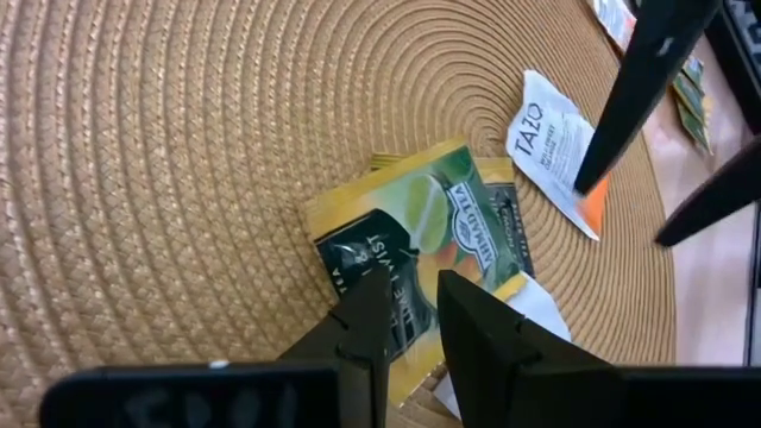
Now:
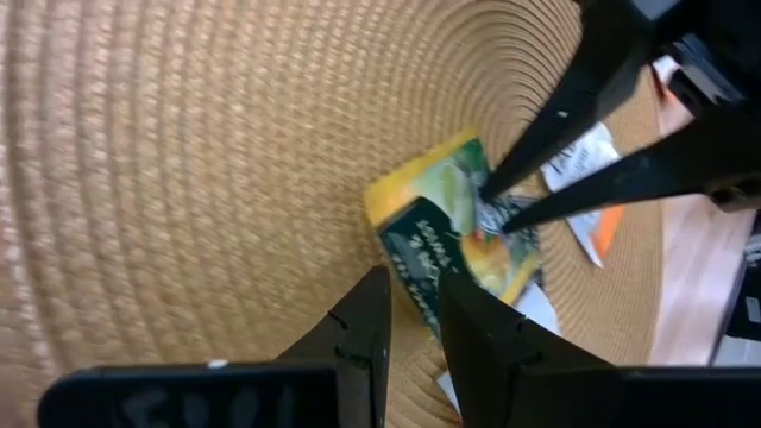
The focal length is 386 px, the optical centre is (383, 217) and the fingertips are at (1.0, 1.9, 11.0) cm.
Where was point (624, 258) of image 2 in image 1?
[622, 228]
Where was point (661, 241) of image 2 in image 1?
[660, 204]
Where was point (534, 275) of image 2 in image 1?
[521, 262]
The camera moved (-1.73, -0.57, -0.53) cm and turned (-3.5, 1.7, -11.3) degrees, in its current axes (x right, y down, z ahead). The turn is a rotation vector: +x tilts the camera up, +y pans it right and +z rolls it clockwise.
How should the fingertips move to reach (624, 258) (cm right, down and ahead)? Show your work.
In image 1: (622, 228)
Lens distortion: small
Corrected for the turn = (622, 228) rotated by (3.5, -1.7, 11.3) degrees = (601, 249)
Shift in x = 601 − 624 = -23 px
Pixels from centre = 601 − 383 = 218 px
Depth = (focal length × move right − pixels from centre × move ahead) ÷ shift = (386 × (-1.73) − 218 × (-0.53)) ÷ (-23) = (-667.78 − (-115.54)) ÷ (-23) = -552.24 ÷ (-23) = 24.0 cm
Right of the camera = (x − centre x) × depth ÷ focal length = (624 − 383) × 24.0 ÷ 386 = 15.0 cm
Down from the camera = (y − centre y) × depth ÷ focal length = (258 − 217) × 24.0 ÷ 386 = 2.5 cm
Offset = (right, down, depth) − fingertips = (15.0, 2.5, 24.0) − (1.0, 1.9, 11.0) = (14.0, 0.6, 13.0) cm
Between the fingers? no
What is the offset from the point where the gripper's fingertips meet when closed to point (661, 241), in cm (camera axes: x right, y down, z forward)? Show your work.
In image 1: (660, 204)
Lens distortion: small
Corrected for the turn = (660, 204) rotated by (3.5, -1.7, 11.3) degrees = (643, 233)
Shift in x = 643 − 661 = -18 px
Pixels from centre = 643 − 383 = 260 px
Depth = (focal length × move right − pixels from centre × move ahead) ÷ shift = (386 × (-1.73) − 260 × (-0.53)) ÷ (-18) = (-667.78 − (-137.8)) ÷ (-18) = -529.98 ÷ (-18) = 29.4 cm
Right of the camera ≈ 21.4 cm
Down from the camera ≈ 1.9 cm
Offset = (right, down, depth) − fingertips = (21.4, 1.9, 29.4) − (1.0, 1.9, 11.0) = (20.4, 0.0, 18.4) cm
Between the fingers? no
